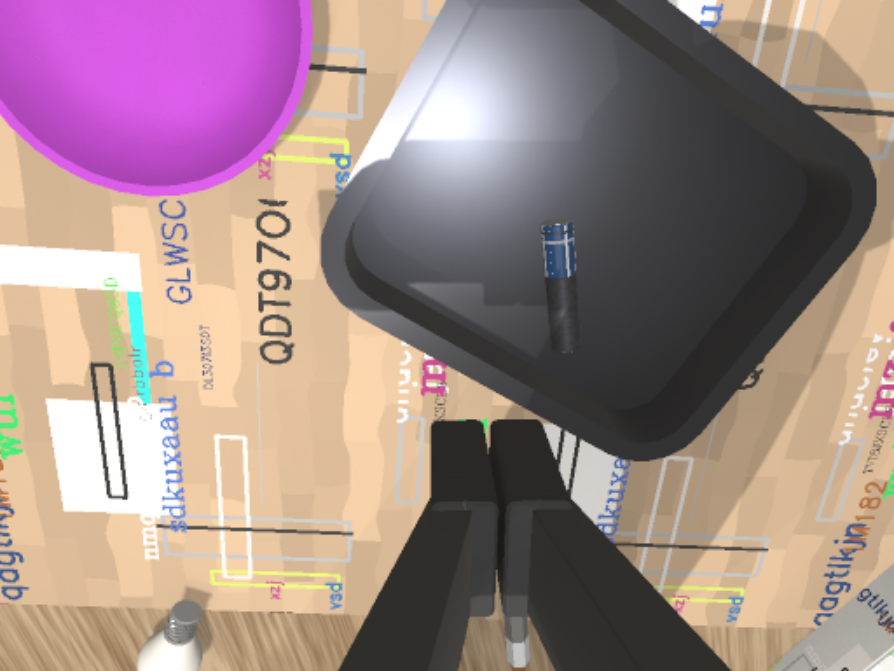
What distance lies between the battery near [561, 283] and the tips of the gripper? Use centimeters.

Around 10.3 cm

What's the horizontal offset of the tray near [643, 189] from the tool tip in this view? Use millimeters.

Right by 60 mm

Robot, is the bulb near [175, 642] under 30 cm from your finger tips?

Yep

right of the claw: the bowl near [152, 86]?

Nope

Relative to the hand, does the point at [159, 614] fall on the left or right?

Left

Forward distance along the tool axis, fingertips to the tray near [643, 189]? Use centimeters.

Around 10.7 cm

